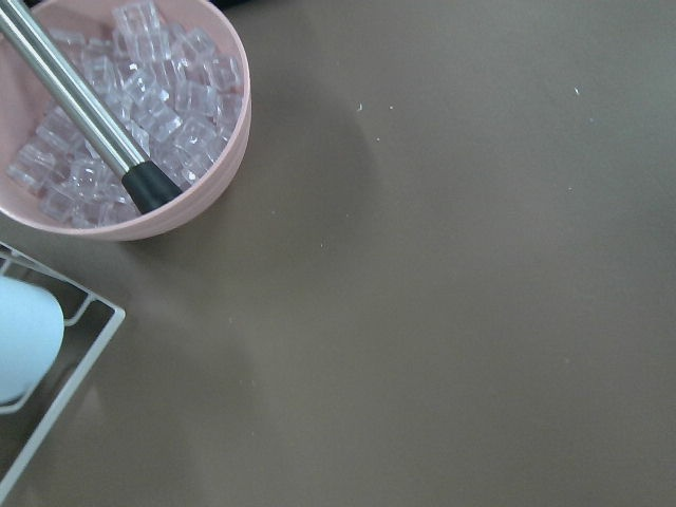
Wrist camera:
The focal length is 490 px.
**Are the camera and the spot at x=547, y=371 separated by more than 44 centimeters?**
no

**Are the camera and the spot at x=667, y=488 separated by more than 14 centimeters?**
yes

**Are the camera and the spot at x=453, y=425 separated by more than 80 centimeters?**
no

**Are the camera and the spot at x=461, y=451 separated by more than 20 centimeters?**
yes

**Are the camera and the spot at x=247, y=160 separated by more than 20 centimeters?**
yes

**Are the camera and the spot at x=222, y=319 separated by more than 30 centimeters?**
yes

